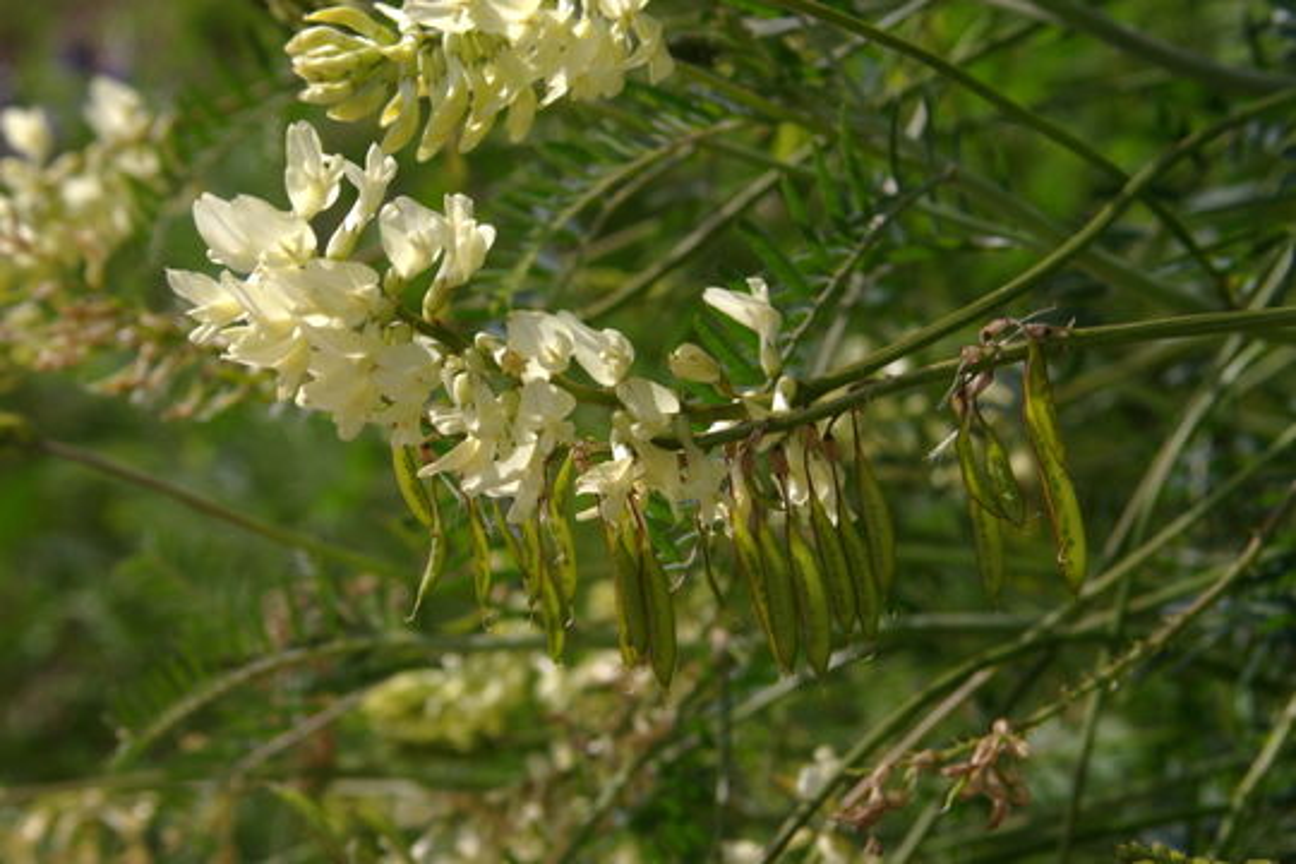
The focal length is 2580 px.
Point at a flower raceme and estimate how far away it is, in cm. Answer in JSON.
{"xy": [517, 394], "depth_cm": 31.4}
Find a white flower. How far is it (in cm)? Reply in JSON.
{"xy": [250, 234], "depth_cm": 31.9}
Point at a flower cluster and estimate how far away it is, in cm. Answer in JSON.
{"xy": [330, 289], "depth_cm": 31.2}
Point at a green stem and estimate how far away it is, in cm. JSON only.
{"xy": [994, 361], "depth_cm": 30.0}
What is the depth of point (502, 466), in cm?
31.5
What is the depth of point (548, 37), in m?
0.329
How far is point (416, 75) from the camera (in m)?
0.339
